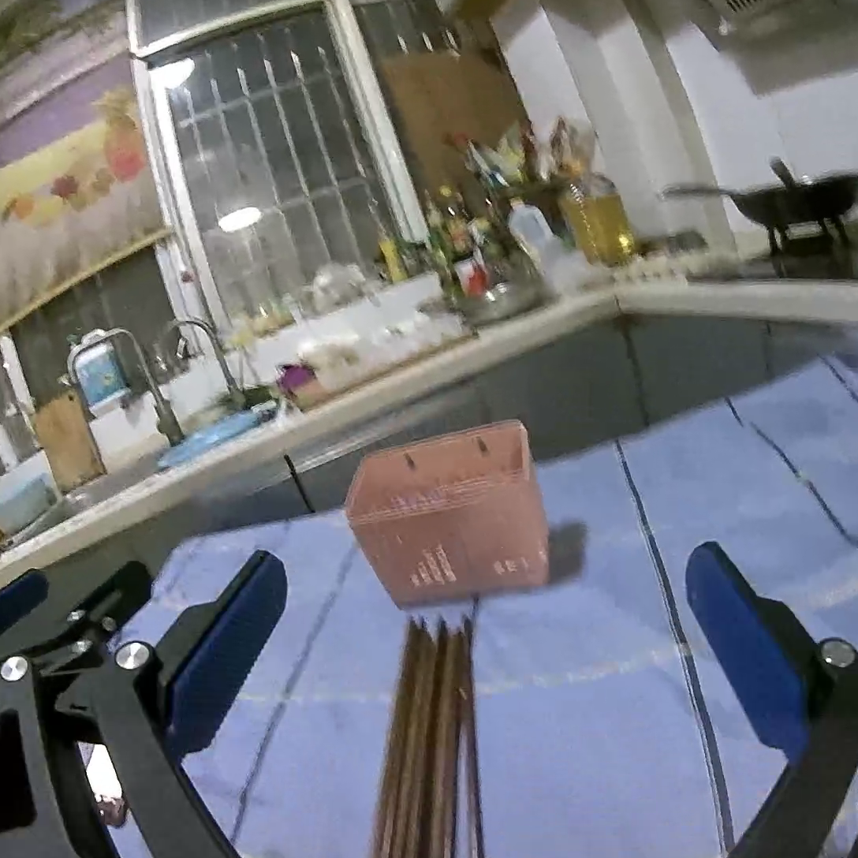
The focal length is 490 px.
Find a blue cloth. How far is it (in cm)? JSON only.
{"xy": [626, 767], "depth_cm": 22.5}
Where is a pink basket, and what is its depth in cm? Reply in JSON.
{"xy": [446, 518], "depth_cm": 38.2}
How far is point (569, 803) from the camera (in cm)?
21.5
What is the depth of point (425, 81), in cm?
133.5
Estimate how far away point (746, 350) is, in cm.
73.9
